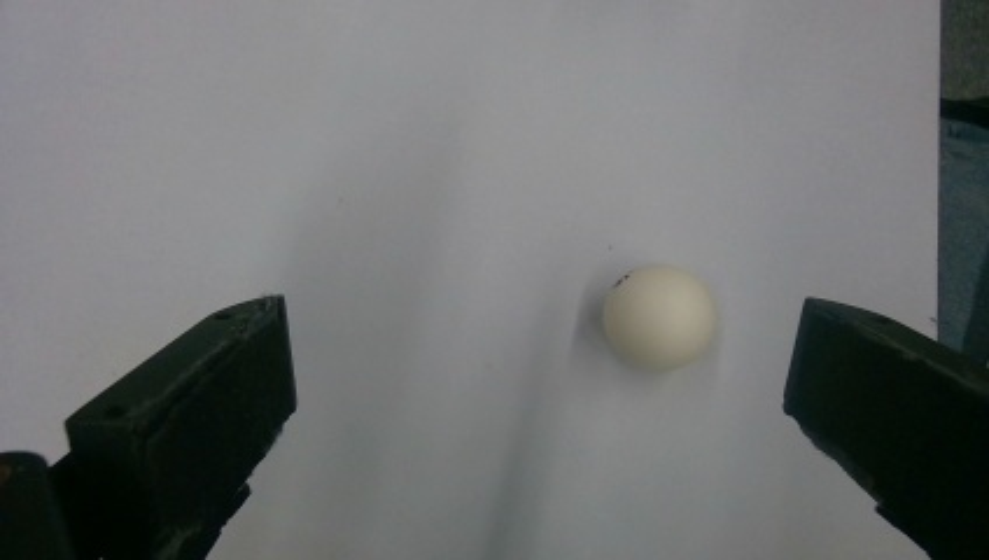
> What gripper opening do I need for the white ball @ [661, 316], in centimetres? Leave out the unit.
4.0
